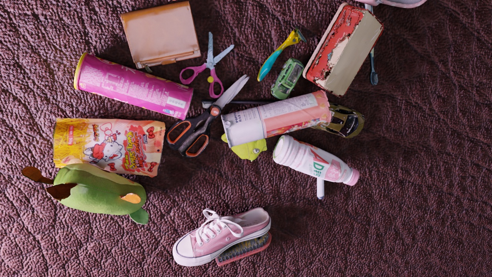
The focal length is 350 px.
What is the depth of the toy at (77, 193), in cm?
69.3
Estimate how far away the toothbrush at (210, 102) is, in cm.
75.9
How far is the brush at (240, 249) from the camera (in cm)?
86.6
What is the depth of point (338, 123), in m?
0.775
